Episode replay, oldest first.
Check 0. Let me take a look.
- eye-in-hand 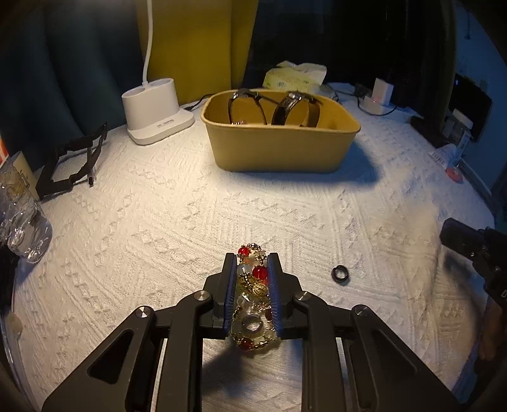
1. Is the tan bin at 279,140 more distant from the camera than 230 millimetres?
No
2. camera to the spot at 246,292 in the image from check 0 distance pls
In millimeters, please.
108
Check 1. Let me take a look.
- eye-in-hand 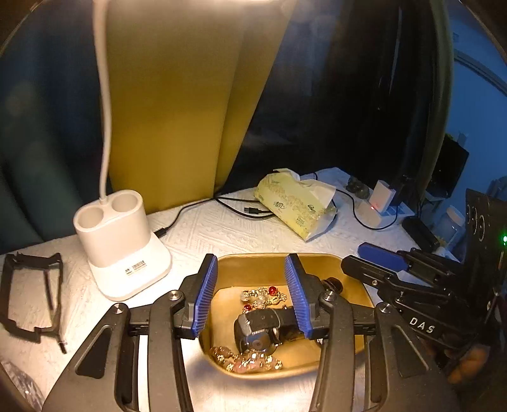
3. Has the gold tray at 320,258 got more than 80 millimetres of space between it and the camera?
Yes
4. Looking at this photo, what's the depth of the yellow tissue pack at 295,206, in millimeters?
283
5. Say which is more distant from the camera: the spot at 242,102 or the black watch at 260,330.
spot at 242,102
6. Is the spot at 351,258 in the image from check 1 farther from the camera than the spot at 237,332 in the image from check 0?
Yes
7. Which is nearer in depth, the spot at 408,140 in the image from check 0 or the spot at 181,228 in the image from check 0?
spot at 181,228 in the image from check 0
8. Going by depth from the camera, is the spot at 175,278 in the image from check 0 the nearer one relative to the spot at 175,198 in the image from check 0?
Yes
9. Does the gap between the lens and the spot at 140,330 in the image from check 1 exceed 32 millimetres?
Yes
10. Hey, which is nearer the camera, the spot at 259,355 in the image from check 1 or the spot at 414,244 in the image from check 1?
spot at 259,355 in the image from check 1
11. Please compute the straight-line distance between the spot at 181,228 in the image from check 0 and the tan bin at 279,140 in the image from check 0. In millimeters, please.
112
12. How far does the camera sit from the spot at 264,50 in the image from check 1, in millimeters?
191
